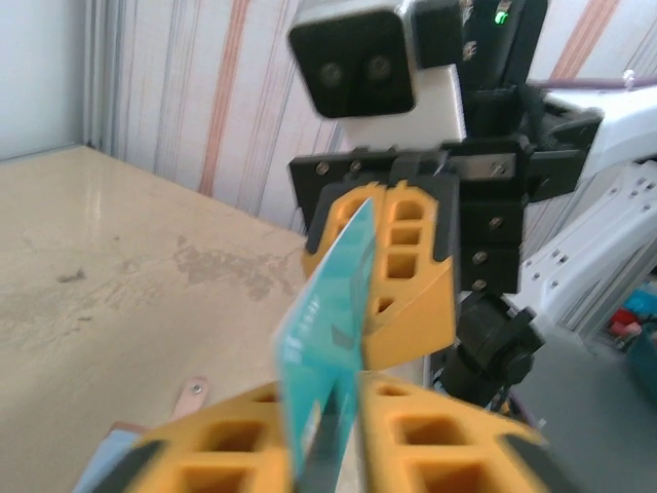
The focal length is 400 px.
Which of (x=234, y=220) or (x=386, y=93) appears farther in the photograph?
(x=234, y=220)

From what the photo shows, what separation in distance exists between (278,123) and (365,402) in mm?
712

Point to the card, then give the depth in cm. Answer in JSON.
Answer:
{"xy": [329, 339], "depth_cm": 8.3}

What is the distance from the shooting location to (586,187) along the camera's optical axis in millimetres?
637

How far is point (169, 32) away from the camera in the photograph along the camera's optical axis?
28.26 inches

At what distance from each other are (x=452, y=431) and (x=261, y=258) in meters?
0.57

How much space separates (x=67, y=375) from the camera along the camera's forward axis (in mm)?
363

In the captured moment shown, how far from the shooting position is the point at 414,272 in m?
0.13

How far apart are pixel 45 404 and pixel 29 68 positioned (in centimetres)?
64.6

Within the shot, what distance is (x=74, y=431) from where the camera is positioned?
324mm

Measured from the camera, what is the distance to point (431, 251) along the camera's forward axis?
0.416 ft

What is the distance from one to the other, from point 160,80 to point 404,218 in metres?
0.76

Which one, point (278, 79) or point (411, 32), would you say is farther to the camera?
point (278, 79)

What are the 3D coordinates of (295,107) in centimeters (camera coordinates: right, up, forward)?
(-5.2, 24.5, 71.7)

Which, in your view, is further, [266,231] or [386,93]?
[266,231]

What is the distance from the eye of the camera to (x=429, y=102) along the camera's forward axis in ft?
0.50

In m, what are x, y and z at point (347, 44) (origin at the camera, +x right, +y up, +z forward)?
(0.008, 0.069, 0.137)

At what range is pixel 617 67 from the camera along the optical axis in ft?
1.85
